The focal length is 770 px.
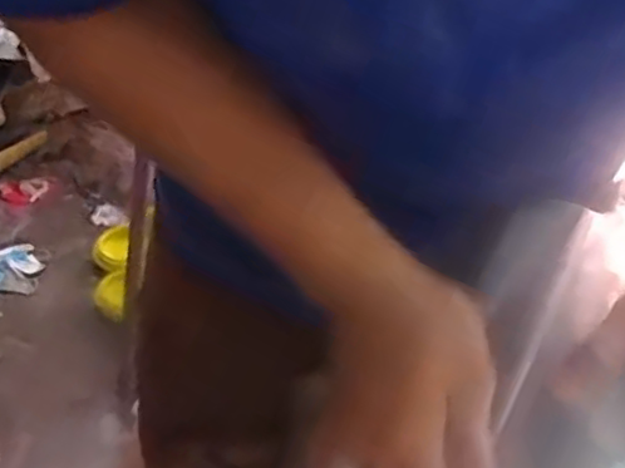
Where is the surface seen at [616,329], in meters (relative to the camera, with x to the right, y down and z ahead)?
(0.147, 0.045, 0.415)

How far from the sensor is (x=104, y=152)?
1.660 m

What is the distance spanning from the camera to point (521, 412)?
42.1 centimetres

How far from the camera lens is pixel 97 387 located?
4.159ft

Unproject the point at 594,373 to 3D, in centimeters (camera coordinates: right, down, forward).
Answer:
(13.5, 6.7, 41.3)

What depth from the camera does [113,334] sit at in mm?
1338

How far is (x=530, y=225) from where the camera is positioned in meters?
0.490

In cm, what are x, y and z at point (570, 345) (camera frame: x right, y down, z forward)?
(13.0, 5.6, 43.3)

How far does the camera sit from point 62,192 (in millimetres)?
1567

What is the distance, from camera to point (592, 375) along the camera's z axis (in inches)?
16.24

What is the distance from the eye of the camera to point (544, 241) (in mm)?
478

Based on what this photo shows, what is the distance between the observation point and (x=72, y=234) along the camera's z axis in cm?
149.1
